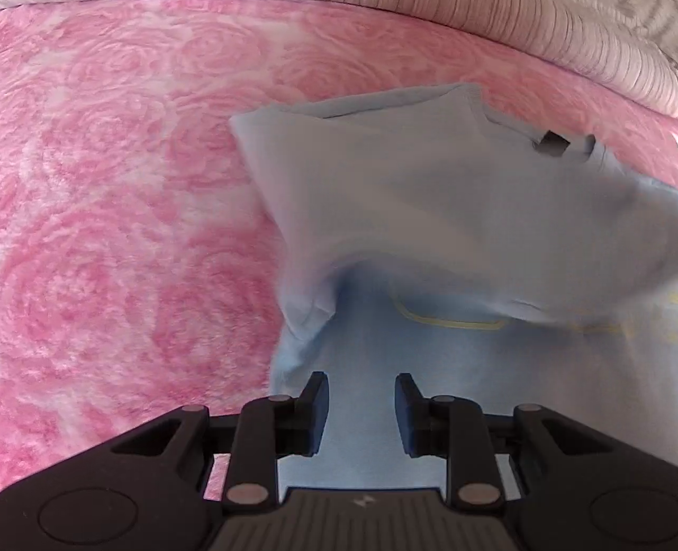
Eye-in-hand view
> Give me the direct distance from the surface at 198,429 to the surface at 57,274.
Around 0.178 m.
> How far away from the viewer does the pale blue sweatshirt seen at 478,223 sit?
Around 0.256 m.
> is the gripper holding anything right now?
no, its jaws are open with nothing gripped between them.
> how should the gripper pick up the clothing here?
pinch a single edge of the fabric gently and lift slowly so it doesn't bunch up.
> Which is nearer to us in this shot, the surface at 144,106 or the pink blanket seen at 107,213?
The pink blanket seen at 107,213.
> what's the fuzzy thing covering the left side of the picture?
a pink rose-textured blanket
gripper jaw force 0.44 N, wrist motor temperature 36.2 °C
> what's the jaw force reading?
0.44 N
